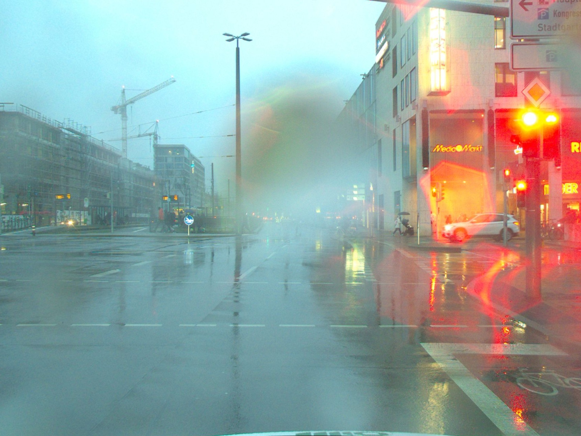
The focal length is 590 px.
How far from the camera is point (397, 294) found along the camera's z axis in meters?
55.9

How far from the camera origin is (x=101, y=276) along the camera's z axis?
1396 centimetres

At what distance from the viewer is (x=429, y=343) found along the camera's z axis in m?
7.00

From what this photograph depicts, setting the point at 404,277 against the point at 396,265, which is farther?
the point at 396,265

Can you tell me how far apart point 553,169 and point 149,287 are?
3124 cm

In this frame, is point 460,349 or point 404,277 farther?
point 404,277

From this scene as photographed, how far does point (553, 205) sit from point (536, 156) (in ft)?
16.9

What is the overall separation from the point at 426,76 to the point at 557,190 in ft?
125

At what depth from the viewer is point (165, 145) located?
128ft

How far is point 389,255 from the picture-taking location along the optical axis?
185 ft

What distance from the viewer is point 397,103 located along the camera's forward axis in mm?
55383

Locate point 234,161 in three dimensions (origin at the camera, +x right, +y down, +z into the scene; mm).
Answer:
(-3798, -3655, 39629)

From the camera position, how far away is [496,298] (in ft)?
35.4

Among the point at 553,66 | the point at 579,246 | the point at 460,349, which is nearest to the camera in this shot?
the point at 460,349

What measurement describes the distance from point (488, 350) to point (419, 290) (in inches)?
1556

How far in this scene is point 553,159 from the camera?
44632mm

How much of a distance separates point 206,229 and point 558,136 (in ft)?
92.6

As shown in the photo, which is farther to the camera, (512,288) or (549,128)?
(549,128)

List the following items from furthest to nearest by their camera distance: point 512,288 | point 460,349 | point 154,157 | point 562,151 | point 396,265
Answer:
point 396,265 → point 562,151 → point 154,157 → point 512,288 → point 460,349

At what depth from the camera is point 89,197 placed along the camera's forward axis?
8076 cm

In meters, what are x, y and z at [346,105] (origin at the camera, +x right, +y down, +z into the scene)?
(5.34, -10.22, 56.03)

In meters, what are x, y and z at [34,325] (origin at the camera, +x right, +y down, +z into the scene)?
(-3.40, 1.36, 7.93)

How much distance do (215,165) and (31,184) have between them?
91.2 feet
